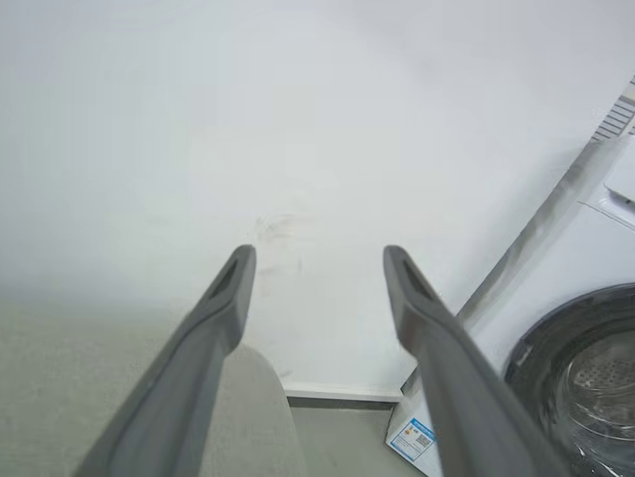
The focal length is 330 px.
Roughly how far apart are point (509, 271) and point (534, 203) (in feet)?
0.545

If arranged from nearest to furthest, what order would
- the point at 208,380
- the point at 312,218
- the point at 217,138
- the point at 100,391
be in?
1. the point at 208,380
2. the point at 100,391
3. the point at 217,138
4. the point at 312,218

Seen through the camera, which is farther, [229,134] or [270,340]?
[270,340]

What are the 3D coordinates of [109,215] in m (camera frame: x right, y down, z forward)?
(-0.314, -0.035, 0.477)

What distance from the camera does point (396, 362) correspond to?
82.7 centimetres

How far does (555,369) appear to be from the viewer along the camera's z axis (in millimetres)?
596

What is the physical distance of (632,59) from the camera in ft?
1.744

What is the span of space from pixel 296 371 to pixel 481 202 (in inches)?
21.77

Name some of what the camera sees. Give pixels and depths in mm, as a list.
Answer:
- white front-loading washing machine [633, 318]: 557 mm

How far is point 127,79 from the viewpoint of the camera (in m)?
0.407

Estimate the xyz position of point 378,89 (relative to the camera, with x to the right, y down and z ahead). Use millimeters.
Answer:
(96, -239, 511)

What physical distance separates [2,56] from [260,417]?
520 mm

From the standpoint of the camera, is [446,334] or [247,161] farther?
[247,161]

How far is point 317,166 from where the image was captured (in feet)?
1.767

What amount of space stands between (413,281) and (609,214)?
666mm

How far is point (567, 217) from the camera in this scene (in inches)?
23.51

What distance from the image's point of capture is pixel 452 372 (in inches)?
2.64

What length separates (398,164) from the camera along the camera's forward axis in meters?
0.581
